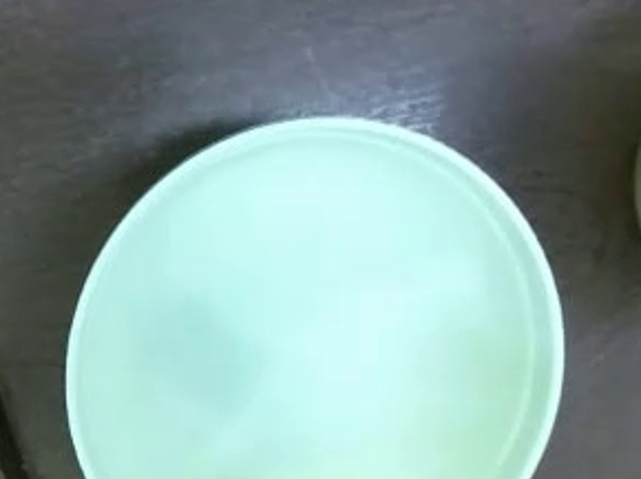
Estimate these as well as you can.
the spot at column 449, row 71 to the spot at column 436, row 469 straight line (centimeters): 11
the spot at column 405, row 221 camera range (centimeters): 21
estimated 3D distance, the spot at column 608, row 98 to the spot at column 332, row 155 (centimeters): 11
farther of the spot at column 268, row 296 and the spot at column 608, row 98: spot at column 608, row 98
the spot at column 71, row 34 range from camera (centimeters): 20
